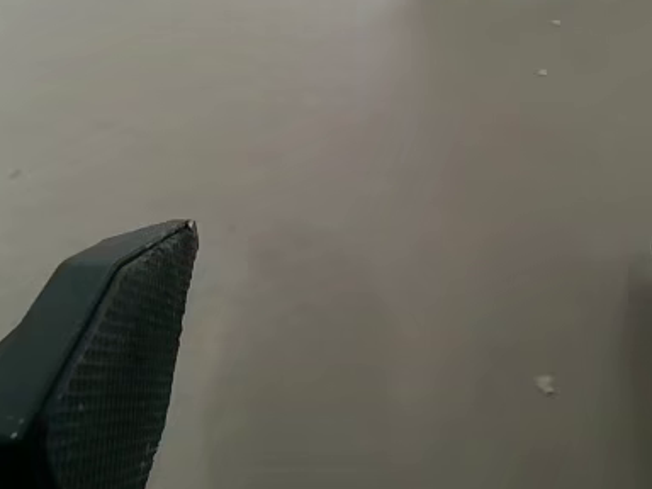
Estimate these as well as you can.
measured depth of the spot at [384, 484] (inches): 3.4
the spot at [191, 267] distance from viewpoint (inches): 4.1
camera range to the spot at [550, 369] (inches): 3.7
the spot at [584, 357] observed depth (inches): 3.7
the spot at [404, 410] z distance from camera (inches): 3.7
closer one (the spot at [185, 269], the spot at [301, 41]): spot at [185, 269]
